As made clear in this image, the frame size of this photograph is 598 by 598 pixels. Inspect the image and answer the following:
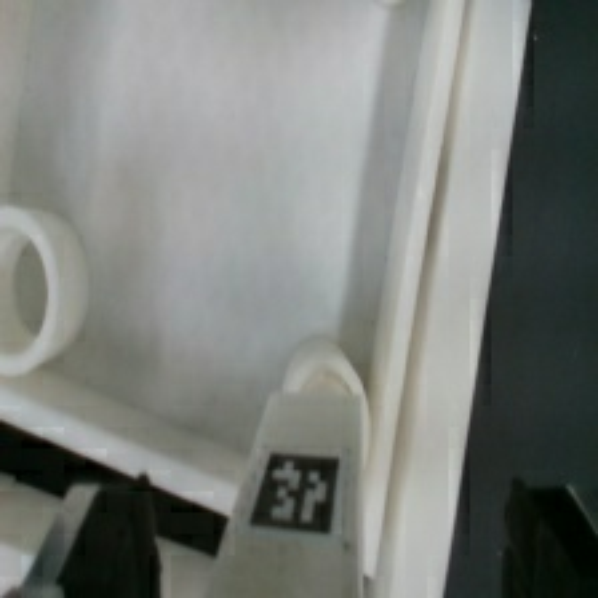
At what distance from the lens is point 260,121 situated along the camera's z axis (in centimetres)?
17.8

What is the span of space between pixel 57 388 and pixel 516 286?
193 mm

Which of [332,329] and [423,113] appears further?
[332,329]

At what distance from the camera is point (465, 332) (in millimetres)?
159

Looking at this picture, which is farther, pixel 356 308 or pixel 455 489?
pixel 356 308

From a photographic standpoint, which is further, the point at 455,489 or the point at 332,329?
the point at 332,329

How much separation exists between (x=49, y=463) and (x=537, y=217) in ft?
0.718

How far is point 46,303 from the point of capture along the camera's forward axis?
6.71 inches

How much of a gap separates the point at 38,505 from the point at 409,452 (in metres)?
0.146

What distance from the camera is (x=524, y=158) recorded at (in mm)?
187

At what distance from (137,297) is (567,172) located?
19.0 cm

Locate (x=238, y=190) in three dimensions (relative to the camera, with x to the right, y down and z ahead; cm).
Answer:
(-2.7, -2.5, 17.8)

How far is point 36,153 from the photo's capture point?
0.171 metres

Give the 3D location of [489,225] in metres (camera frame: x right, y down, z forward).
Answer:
(0.069, -0.014, 0.157)

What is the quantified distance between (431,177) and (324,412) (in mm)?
65

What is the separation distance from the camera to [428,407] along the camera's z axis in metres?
0.159

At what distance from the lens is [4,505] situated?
16.2 cm

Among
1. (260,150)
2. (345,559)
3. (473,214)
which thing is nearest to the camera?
(345,559)

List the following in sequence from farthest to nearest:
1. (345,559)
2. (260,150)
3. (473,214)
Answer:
1. (260,150)
2. (473,214)
3. (345,559)

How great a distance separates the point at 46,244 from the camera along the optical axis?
14.7 cm

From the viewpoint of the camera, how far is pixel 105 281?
175mm

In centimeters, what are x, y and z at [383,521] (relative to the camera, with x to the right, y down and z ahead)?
(3.0, 4.9, 16.1)
